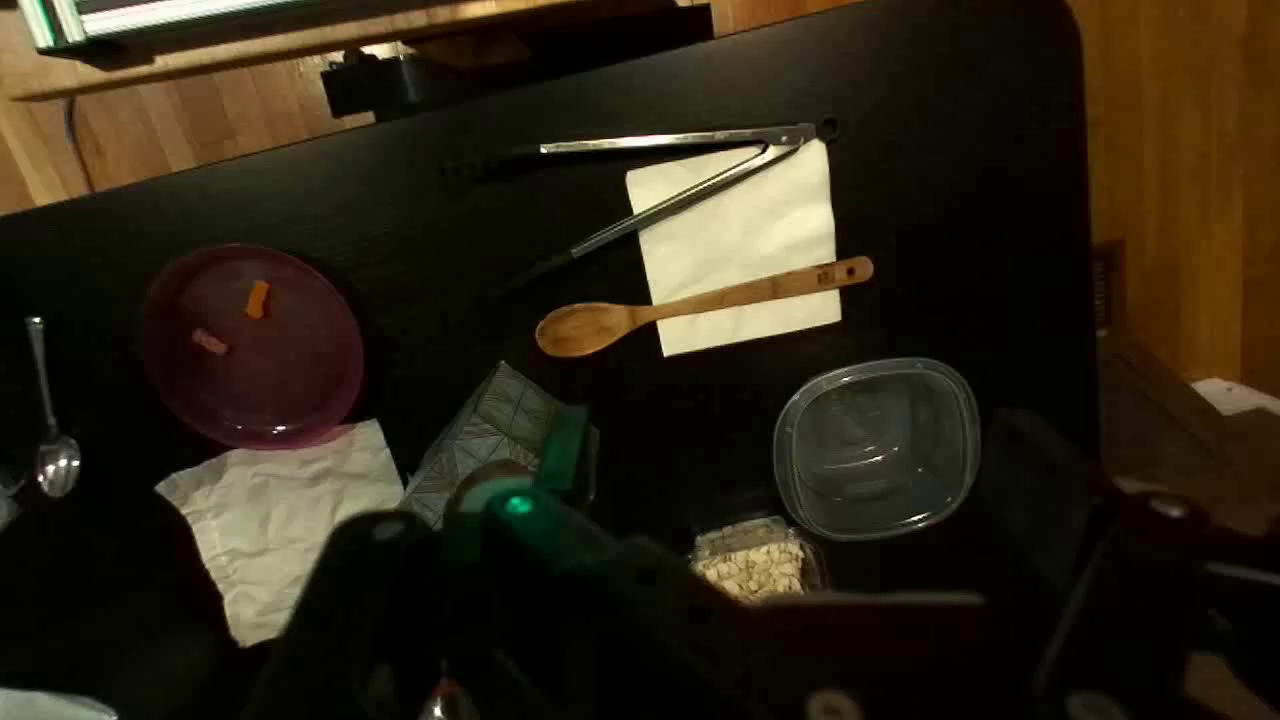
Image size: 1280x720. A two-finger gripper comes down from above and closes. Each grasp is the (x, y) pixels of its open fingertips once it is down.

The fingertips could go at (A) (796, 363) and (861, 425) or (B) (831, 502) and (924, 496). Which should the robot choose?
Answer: A

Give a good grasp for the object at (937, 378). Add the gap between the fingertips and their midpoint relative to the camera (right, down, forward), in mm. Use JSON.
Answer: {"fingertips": [[779, 513], [849, 460]], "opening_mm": 80, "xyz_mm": [154, 112, 667]}

